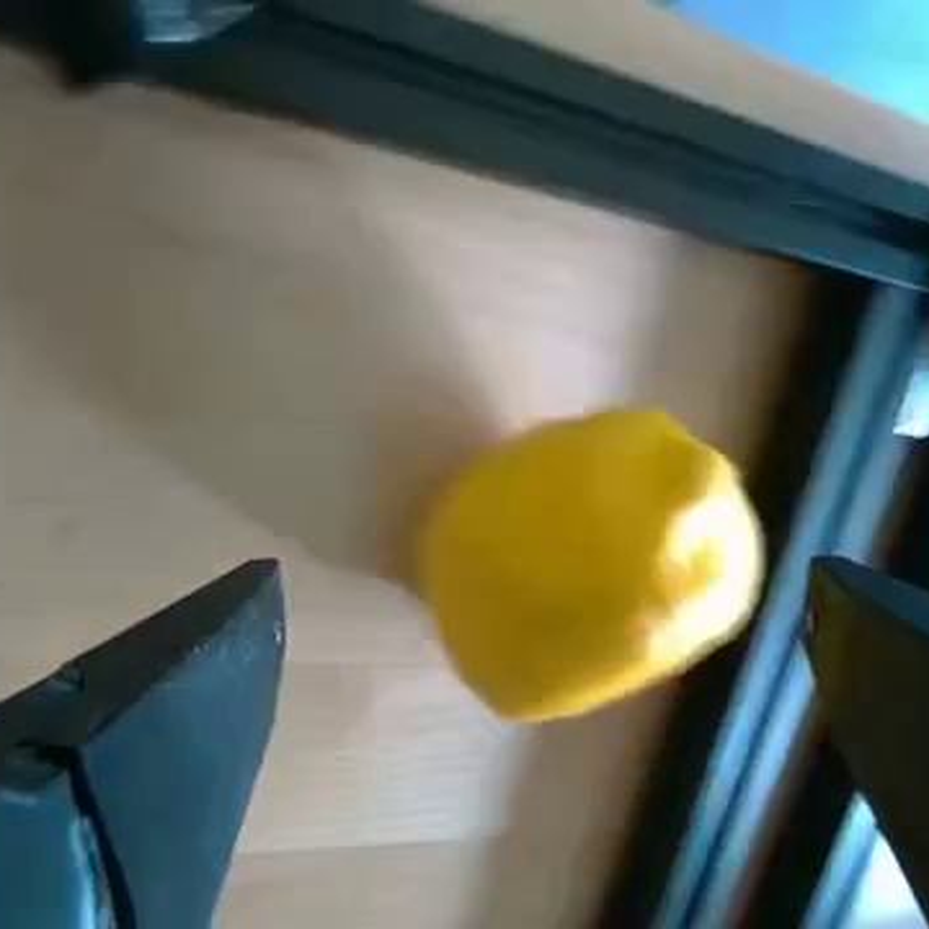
Q1. Is the single lemon at (x=594, y=561) sitting left or right of the fingertips?
(A) right
(B) left
A1. A

Q2. What's the approach distance from the fingertips to the single lemon at (x=594, y=561)?
A2. 1.9 cm.

